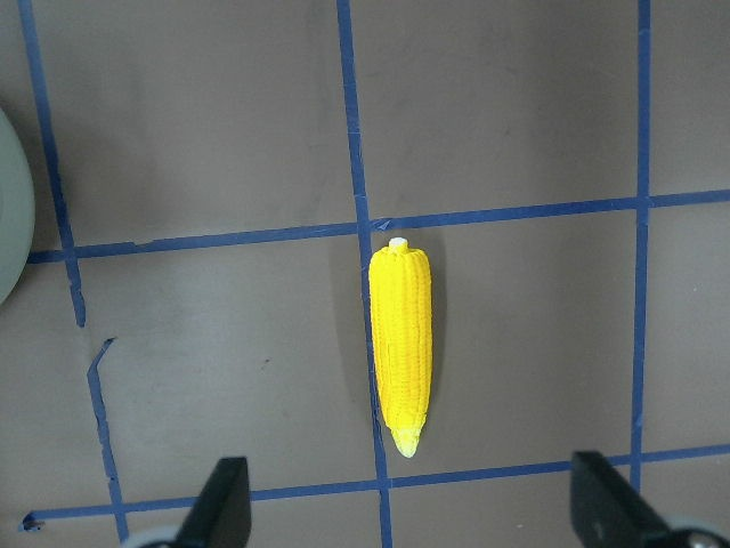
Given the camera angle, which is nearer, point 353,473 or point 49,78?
point 49,78

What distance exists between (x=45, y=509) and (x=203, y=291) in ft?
0.844

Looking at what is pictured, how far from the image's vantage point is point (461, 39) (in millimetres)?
416

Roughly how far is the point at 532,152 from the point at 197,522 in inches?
15.60

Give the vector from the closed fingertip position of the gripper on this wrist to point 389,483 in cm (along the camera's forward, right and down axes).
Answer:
(32.9, 0.9, 13.4)

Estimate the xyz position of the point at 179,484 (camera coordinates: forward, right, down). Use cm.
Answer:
(48.2, -17.1, 19.0)

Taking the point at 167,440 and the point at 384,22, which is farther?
the point at 167,440

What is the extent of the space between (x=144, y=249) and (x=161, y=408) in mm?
142

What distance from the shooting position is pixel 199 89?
417 millimetres

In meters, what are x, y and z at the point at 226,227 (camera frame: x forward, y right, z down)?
(0.439, -0.116, -0.040)

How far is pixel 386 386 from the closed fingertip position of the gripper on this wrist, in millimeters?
274

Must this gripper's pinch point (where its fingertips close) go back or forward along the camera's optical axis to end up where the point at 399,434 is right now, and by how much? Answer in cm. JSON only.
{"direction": "forward", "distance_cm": 28.2}

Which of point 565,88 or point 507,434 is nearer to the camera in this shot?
point 565,88

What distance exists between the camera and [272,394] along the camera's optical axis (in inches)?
18.45

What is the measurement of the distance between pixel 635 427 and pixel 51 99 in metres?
0.573

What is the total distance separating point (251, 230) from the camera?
44.0 cm

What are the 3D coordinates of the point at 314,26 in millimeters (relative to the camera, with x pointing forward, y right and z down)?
(411, -41, -193)

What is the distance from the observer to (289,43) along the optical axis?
1.354ft

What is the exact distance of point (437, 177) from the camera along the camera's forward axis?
1.433 ft

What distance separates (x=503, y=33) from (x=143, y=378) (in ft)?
1.362

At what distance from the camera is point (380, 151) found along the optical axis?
0.431m

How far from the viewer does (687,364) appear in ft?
1.564

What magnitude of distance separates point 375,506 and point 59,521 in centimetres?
29.2

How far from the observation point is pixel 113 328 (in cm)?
45.2

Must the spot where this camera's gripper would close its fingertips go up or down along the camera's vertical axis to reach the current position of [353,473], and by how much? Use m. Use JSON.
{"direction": "down", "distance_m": 0.123}
